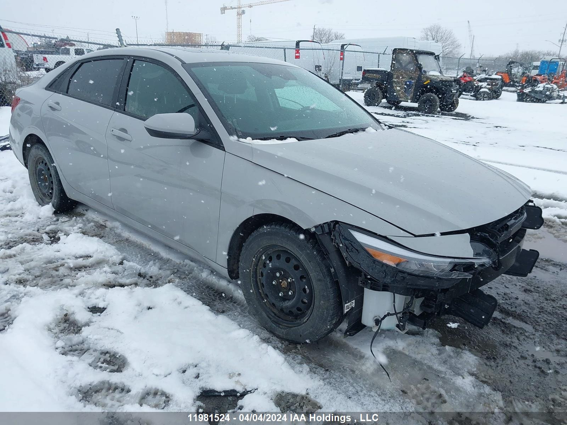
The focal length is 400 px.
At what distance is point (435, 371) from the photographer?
2.23 meters

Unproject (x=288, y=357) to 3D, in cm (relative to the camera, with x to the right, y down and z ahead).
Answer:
(3, 84, 231)

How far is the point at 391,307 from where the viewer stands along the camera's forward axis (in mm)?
2086

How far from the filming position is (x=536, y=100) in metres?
18.7

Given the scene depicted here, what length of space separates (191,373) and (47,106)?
3.14 m

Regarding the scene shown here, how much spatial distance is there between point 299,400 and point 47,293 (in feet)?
6.35

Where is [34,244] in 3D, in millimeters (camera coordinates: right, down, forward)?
(-2205, 283, 3551)

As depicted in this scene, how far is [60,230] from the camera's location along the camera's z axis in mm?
3861

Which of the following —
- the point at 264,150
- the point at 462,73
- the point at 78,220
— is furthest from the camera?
the point at 462,73

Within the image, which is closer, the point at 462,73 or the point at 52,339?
the point at 52,339

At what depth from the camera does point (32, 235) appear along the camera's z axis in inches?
146

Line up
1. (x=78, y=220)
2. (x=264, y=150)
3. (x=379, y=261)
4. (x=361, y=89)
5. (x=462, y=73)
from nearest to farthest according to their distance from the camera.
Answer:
(x=379, y=261)
(x=264, y=150)
(x=78, y=220)
(x=361, y=89)
(x=462, y=73)

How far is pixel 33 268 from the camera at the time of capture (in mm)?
3150

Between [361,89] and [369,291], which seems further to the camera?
[361,89]

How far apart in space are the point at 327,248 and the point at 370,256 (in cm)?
23

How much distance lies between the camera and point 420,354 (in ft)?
7.77

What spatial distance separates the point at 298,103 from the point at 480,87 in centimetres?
1963

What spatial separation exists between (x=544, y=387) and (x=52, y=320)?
2893 millimetres

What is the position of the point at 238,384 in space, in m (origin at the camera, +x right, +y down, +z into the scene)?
(-0.23, 0.90, 2.10)

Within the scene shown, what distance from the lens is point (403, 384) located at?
214cm

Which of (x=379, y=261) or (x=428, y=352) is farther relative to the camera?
(x=428, y=352)

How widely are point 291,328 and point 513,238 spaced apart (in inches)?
55.4

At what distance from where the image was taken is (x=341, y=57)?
1795cm
